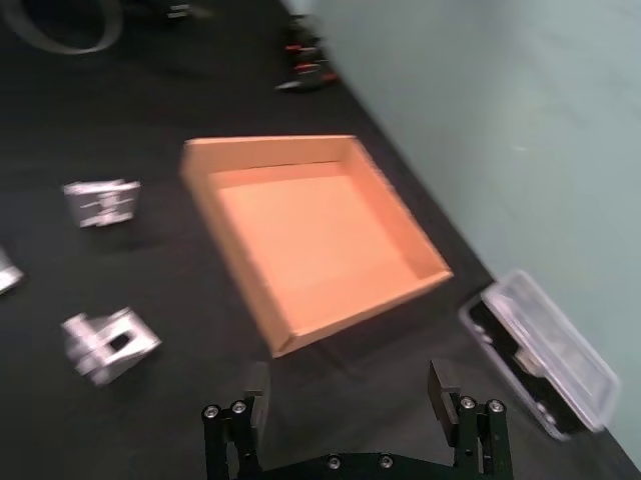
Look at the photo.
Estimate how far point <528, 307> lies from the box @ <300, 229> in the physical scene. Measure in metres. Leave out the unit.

0.253

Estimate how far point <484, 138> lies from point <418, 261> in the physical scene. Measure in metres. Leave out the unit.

0.449

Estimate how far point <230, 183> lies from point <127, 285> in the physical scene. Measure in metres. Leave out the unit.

0.148

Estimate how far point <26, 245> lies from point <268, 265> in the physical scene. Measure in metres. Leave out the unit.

0.180

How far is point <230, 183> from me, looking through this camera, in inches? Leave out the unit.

15.4

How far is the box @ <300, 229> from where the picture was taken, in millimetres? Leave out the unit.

399

